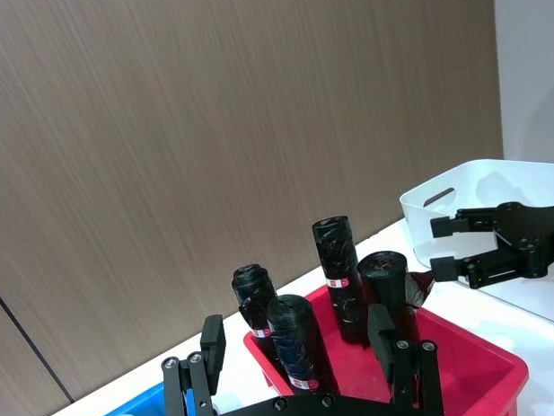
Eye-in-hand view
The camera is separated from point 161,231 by 53 centimetres.
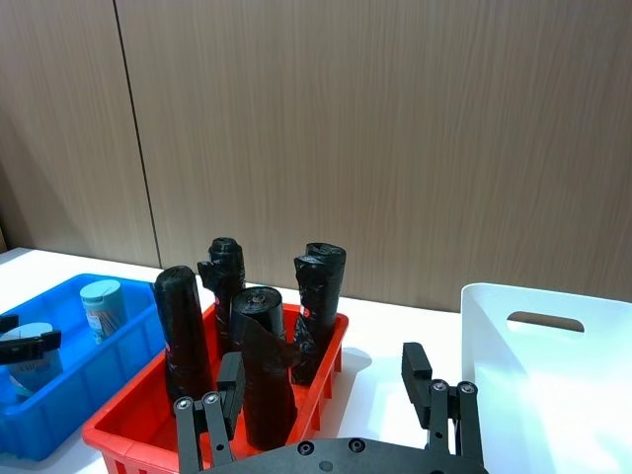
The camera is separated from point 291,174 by 61 centimetres.
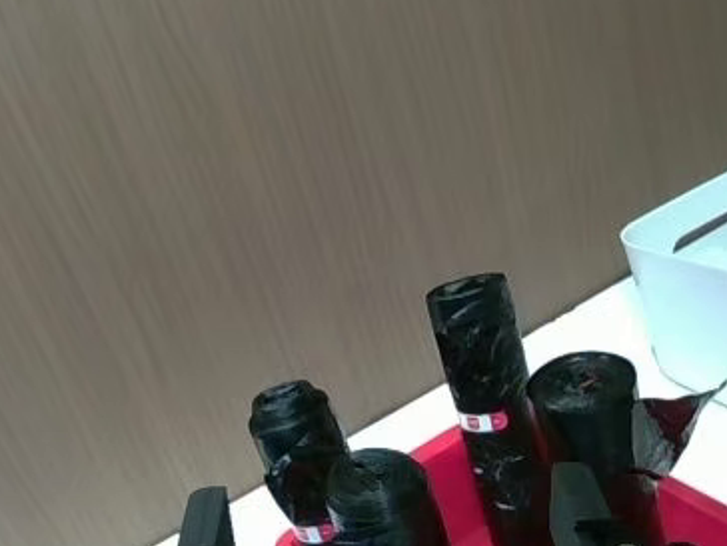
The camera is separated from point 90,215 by 51 centimetres.
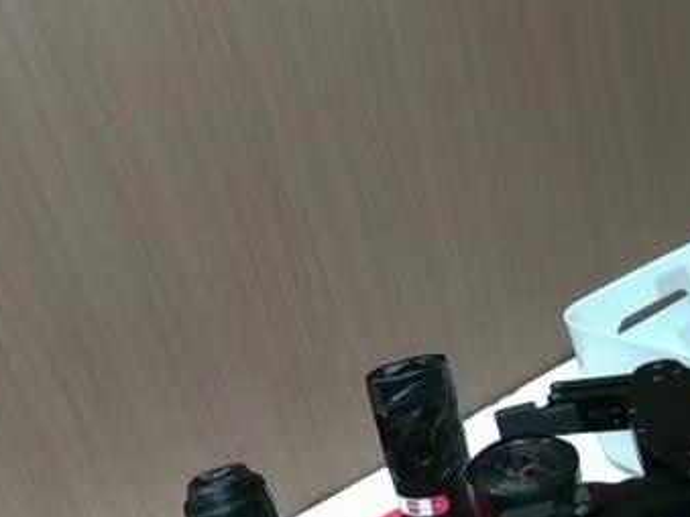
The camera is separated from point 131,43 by 52 centimetres.
